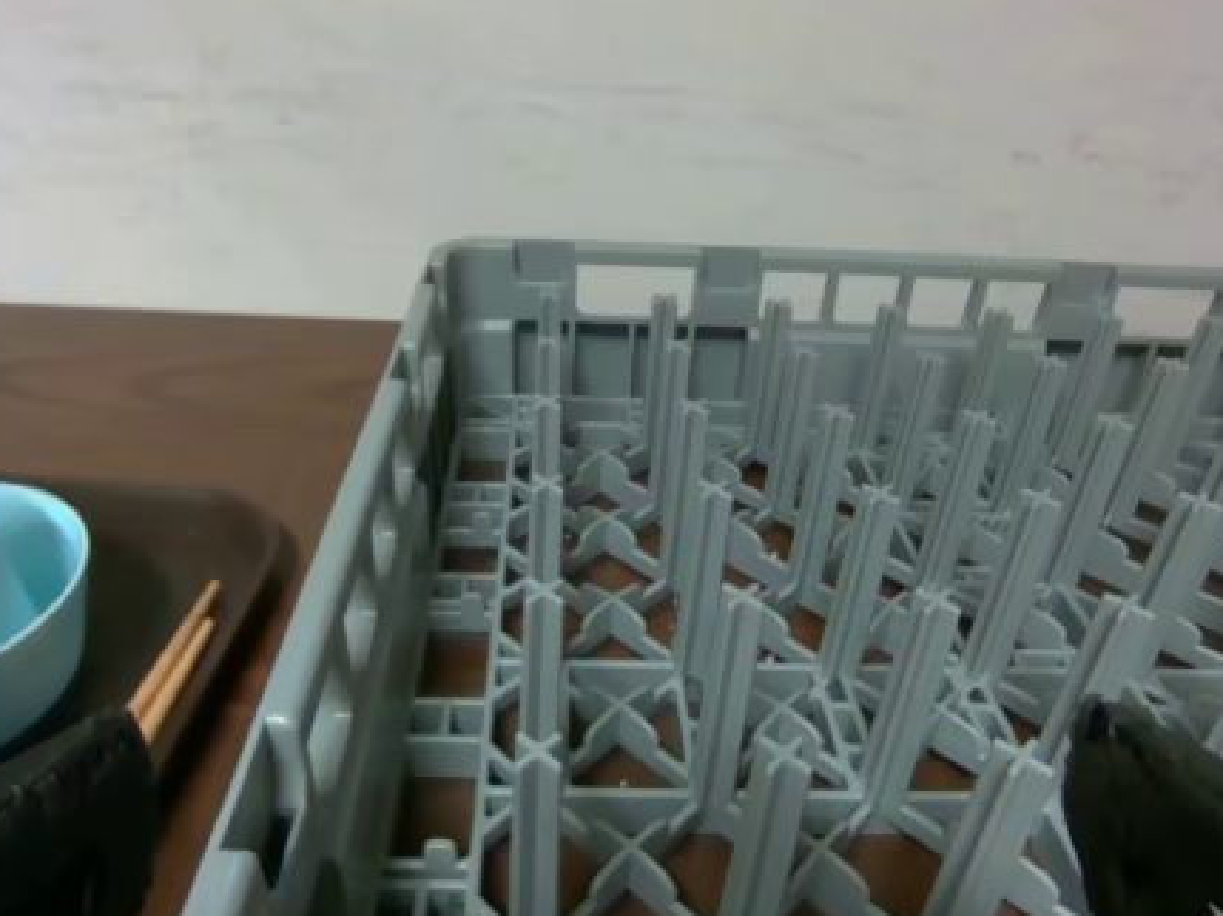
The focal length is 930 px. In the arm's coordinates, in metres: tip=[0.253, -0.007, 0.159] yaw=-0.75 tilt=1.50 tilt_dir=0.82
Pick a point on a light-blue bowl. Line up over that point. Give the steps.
Light-blue bowl: pixel (1, 627)
Where the gripper would land: below the picture
Error right in the picture ≈ -0.185 m
Error up in the picture ≈ 0.159 m
Picture right, in the arm's axes = (cos(yaw), sin(yaw)) = (cos(-0.75), sin(-0.75)) = (0.732, -0.682)
Picture up, in the arm's axes = (-sin(yaw), cos(yaw)) = (0.682, 0.732)
Move = error right * picture right + error up * picture up = -0.185 * (0.732, -0.682) + 0.159 * (0.682, 0.732) = (-0.027, 0.243) m
New position = tip + move = (0.253, -0.007) + (-0.027, 0.243) = (0.226, 0.236) m
Distance to move = sqrt((-0.027)^2 + 0.243^2) = 0.244 m
Lined up before moving (within 0.02 m)? 0.244 >= 0.02, so no
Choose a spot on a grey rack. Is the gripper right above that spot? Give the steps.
Grey rack: pixel (829, 652)
Where the gripper would land: below the picture
Error right in the picture ≈ 0.087 m
Error up in the picture ≈ 0.186 m
Picture right, in the arm's axes = (cos(yaw), sin(yaw)) = (cos(-0.75), sin(-0.75)) = (0.732, -0.682)
Picture up, in the arm's axes = (-sin(yaw), cos(yaw)) = (0.682, 0.732)
Move = error right * picture right + error up * picture up = 0.087 * (0.732, -0.682) + 0.186 * (0.682, 0.732) = (0.191, 0.077) m
New position = tip + move = (0.253, -0.007) + (0.191, 0.077) = (0.444, 0.070) m
Distance to move = sqrt(0.191^2 + 0.077^2) = 0.206 m
Lined up (within 0.02 m)? 0.206 >= 0.02, so no
